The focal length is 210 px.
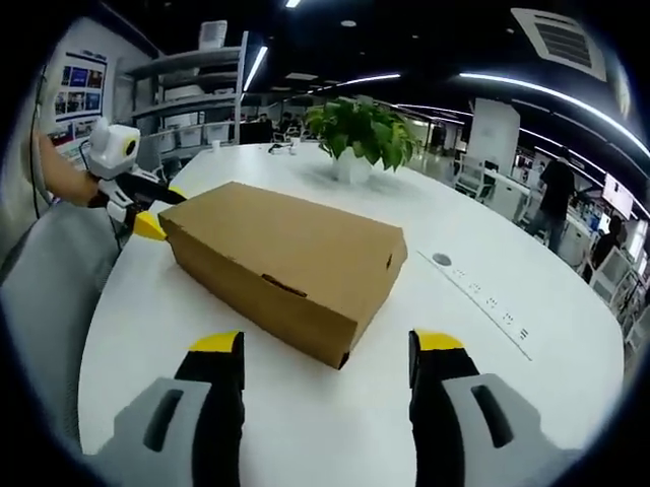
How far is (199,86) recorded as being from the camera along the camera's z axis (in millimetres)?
2596

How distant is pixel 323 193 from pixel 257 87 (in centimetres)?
687.7

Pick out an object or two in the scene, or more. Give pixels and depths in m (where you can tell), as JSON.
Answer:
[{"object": "potted green plant", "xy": [361, 127], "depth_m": 0.561}, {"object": "round grommet", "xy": [442, 260], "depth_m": 0.356}, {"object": "grey sleeve", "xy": [51, 273]}]

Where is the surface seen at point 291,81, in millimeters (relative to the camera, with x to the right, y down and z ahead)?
(-1033, -4882, 5214)

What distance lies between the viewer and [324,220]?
24.3 cm

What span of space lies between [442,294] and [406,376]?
151mm

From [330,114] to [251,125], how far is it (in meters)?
2.532

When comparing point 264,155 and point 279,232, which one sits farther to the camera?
point 264,155

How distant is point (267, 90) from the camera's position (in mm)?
5371

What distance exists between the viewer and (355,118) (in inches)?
21.55

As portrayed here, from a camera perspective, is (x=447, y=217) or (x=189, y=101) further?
(x=189, y=101)

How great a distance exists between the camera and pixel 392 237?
0.221 metres

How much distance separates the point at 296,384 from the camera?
163mm

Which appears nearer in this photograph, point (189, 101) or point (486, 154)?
point (189, 101)

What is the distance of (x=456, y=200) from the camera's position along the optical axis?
704mm

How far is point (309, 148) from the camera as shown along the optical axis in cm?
138.9

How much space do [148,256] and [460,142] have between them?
247.46 inches

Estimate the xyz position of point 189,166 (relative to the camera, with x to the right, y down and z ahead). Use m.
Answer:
(-0.686, -0.369, 0.876)
